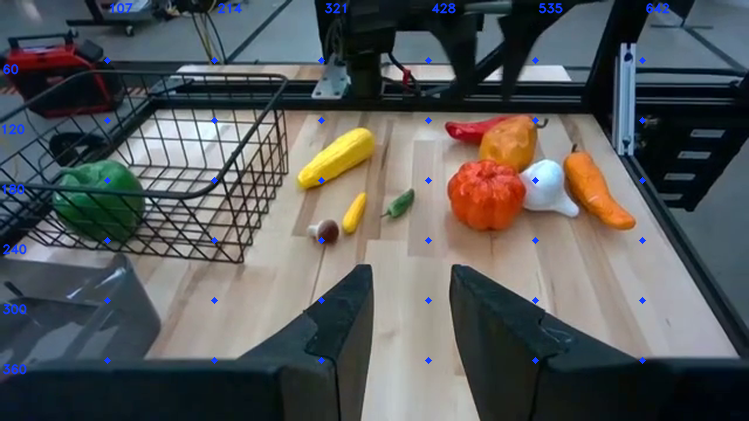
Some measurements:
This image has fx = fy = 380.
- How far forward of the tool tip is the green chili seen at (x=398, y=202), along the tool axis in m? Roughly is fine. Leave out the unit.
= 0.32
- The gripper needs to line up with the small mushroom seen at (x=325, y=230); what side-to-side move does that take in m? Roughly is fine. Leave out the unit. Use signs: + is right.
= -0.07
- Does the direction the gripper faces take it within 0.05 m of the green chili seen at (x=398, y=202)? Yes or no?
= no
